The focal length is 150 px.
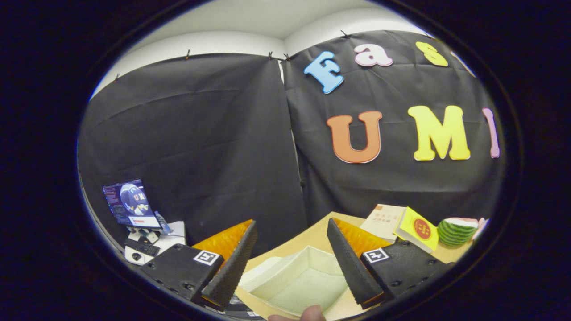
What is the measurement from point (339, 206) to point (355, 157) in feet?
1.233

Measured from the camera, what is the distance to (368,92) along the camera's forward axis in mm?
637

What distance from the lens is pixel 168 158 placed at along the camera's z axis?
67.5 centimetres

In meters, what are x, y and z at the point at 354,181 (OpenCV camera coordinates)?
(0.363, 0.101, 0.777)

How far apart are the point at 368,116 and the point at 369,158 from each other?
266 mm

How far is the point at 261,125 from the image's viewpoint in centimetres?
95.7

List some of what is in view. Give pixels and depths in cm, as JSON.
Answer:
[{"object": "table", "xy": [308, 238], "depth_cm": 62.1}]

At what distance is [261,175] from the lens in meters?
0.956

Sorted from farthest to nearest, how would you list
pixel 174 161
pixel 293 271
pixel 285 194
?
pixel 285 194, pixel 174 161, pixel 293 271

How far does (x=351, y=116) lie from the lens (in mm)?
750

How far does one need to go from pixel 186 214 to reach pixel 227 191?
36.8cm

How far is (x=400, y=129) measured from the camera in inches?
21.78

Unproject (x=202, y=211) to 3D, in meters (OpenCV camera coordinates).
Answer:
(-0.583, 0.337, 0.789)

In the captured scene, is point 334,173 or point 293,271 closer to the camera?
point 293,271

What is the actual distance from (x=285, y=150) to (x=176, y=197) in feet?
2.808

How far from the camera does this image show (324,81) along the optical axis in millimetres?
822

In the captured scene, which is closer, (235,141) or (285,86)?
(235,141)

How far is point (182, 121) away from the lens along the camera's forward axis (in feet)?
2.307
